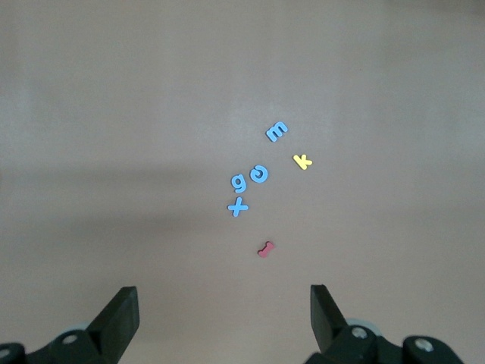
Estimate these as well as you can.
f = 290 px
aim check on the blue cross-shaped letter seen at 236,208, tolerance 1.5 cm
No

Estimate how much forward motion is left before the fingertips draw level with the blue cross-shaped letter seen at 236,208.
0.386 m

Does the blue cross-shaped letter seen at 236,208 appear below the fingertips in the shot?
No

